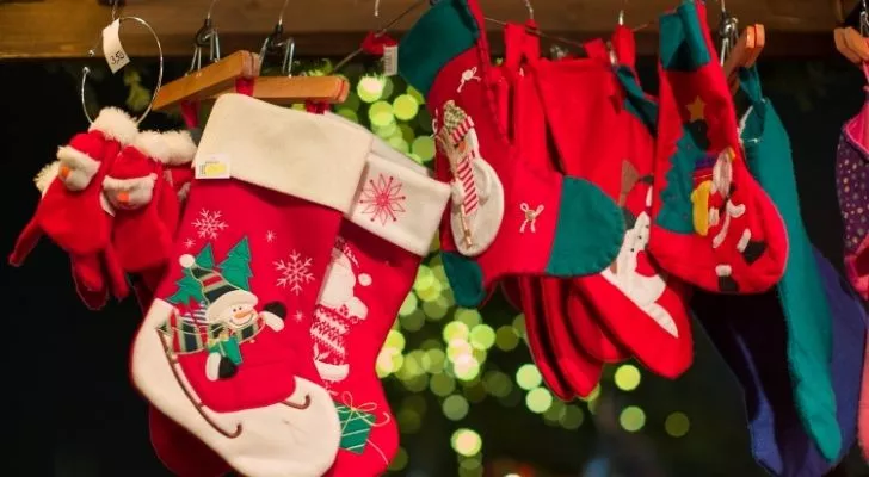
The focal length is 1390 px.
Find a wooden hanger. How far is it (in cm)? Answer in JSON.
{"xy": [296, 90], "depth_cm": 157.3}
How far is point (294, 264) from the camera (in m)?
1.574
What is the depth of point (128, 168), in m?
1.491
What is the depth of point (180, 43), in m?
1.846
